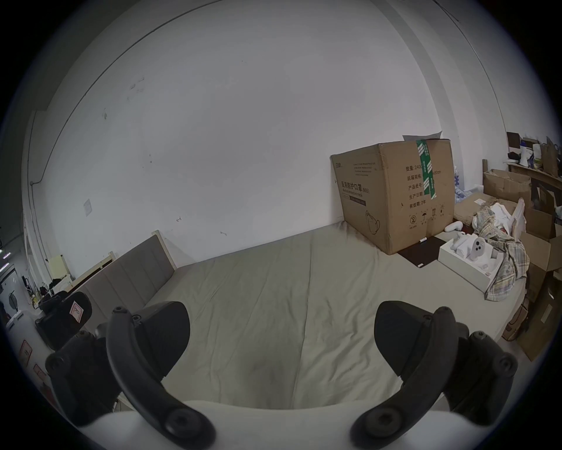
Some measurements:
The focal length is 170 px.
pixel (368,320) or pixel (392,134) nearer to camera pixel (368,320)
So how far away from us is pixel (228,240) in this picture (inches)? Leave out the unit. 49.1
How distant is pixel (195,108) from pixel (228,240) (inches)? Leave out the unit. 42.1
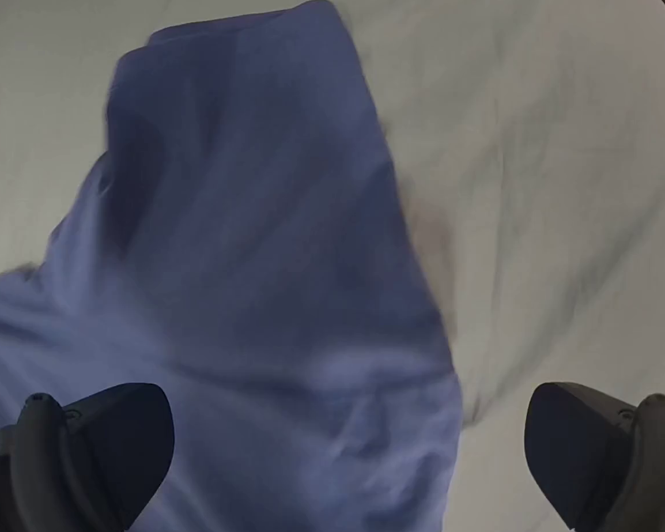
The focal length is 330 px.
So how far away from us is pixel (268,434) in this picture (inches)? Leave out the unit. 5.4
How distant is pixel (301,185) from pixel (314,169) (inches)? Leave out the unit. 0.4
